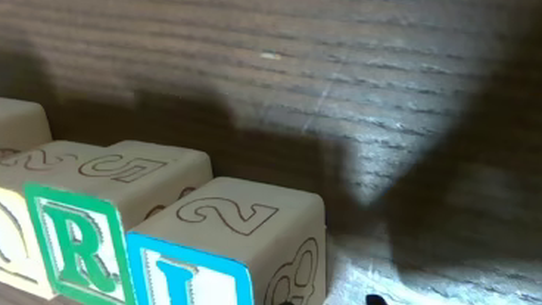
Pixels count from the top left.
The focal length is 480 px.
From the camera's point of view, which is nearer: the surface at (315,304) or the surface at (139,120)?
Answer: The surface at (315,304), it seems.
Taking depth into account, what's the distance between the surface at (399,292) and the surface at (426,280) (centimetres)?
Answer: Looks like 0.7 centimeters.
What's the range from the camera to the surface at (399,292) (centimetres)?
Answer: Looks like 10.4 centimeters.
Taking depth into account, what's the distance between the surface at (315,304) and the surface at (474,151) (centimetres)?
Answer: They're about 5.0 centimeters apart.
Find which of the surface at (262,136) and the surface at (526,240) lies farther from the camera.
Answer: The more distant is the surface at (262,136).
